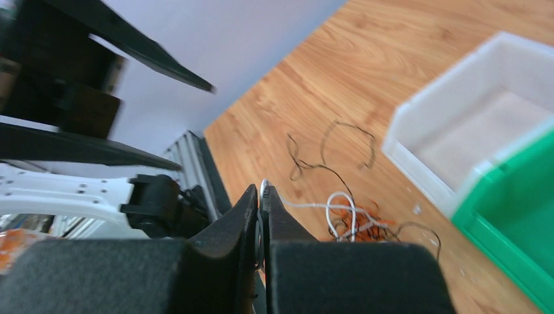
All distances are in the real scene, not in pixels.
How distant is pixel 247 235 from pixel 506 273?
10.87 inches

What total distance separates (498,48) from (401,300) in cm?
39.4

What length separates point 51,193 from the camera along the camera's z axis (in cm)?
39.5

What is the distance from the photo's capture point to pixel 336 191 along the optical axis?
415 millimetres

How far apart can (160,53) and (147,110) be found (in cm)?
52.4

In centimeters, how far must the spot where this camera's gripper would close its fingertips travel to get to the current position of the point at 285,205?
30.9

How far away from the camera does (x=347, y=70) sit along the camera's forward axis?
53.5 cm

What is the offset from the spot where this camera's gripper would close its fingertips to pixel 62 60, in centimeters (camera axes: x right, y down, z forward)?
(-14.0, -8.5, 4.3)

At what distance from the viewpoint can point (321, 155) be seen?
0.465m

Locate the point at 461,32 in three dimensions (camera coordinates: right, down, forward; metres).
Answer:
(0.295, -0.193, 0.438)

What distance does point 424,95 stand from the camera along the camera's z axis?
325mm

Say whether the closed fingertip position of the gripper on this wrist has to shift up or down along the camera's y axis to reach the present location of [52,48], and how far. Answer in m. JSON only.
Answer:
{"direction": "up", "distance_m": 0.090}

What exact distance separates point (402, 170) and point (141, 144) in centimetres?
63.3

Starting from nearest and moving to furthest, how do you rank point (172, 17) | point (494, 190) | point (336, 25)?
point (494, 190) → point (172, 17) → point (336, 25)

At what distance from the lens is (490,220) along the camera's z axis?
0.953 feet

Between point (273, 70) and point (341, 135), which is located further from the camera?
point (273, 70)

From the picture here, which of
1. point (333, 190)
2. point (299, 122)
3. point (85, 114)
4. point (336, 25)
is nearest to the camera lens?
point (85, 114)

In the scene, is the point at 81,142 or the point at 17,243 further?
the point at 17,243

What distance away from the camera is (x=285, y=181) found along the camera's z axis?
18.87 inches

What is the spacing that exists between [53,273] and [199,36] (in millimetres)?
674

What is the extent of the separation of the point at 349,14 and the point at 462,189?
0.499 m

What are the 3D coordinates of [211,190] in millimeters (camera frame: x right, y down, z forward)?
(-131, 73, 583)

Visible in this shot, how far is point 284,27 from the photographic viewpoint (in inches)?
26.89

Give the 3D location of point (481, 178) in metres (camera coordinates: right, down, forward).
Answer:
(0.186, 0.021, 0.251)

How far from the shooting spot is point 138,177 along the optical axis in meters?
0.436

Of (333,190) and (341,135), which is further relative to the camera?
(341,135)

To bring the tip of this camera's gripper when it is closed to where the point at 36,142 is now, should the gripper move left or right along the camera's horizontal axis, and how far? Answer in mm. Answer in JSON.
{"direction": "left", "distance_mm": 145}
